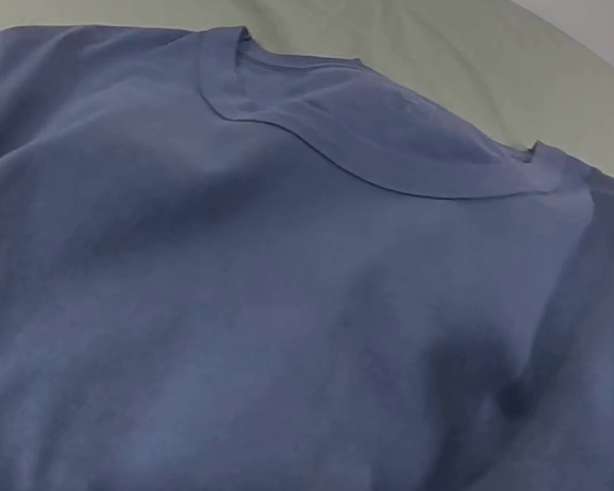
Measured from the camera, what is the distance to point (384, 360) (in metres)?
0.149

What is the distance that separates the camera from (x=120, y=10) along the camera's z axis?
24.3 cm

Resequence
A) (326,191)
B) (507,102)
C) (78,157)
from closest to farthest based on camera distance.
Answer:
(78,157), (326,191), (507,102)

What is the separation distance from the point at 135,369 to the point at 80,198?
0.234 feet

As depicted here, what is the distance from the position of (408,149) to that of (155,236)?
0.133 metres

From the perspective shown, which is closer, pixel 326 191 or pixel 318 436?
pixel 318 436

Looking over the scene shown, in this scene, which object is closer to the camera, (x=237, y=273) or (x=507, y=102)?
(x=237, y=273)

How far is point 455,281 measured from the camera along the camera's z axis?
174 mm

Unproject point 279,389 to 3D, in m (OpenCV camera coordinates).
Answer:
(-0.008, 0.048, 0.130)

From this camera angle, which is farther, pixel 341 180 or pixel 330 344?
pixel 341 180

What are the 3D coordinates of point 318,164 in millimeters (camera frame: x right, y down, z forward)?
(6, -37, 187)

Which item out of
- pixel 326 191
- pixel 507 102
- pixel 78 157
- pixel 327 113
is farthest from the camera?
pixel 507 102

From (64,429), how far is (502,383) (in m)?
0.172

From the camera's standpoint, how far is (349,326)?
5.94 inches

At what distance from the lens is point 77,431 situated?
104 millimetres

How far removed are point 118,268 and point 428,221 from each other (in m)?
0.136

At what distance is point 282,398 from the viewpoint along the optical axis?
0.424 ft

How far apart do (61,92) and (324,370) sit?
0.186 m

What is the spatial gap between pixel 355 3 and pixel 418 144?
0.214 metres

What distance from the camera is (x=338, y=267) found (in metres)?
0.162

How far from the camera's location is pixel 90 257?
135 millimetres

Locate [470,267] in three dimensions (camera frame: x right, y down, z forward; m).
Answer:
(0.075, 0.007, 0.180)

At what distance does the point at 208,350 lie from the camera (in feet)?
0.432
